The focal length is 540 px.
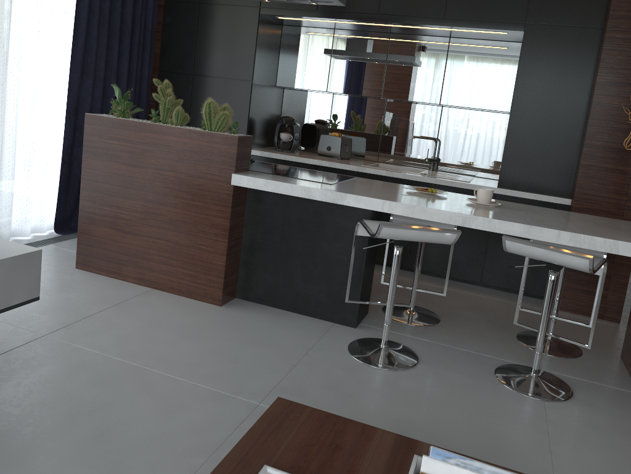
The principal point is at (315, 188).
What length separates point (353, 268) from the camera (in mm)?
2963

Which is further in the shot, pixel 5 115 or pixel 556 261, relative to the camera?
pixel 5 115

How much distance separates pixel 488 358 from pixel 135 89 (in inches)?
138

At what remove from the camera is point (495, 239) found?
13.1 ft

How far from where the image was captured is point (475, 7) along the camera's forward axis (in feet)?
12.8

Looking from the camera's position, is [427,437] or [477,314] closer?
[427,437]

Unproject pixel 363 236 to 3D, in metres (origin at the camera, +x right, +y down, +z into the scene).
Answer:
(0.26, 0.26, 2.93)

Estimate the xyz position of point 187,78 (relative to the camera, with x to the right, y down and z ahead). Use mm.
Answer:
(-1112, -958, 4735)

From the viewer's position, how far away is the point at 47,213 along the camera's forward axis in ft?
13.2

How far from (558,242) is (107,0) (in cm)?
361

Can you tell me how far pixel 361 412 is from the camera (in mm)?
2150

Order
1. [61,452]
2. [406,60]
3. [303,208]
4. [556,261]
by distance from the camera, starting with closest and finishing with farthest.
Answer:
[61,452] → [556,261] → [303,208] → [406,60]

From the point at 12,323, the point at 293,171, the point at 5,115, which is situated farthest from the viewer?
the point at 5,115

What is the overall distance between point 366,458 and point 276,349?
134 cm

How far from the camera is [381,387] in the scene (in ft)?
7.78

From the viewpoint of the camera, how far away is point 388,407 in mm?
2211

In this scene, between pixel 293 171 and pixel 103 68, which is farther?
pixel 103 68

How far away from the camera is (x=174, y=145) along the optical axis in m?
3.07

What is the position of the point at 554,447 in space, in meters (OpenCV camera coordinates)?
(0.91, 0.99, 2.07)

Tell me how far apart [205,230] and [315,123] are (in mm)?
2289

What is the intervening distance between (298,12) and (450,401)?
3.15 metres

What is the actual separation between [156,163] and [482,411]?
211 cm

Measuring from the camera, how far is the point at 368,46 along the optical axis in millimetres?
4656
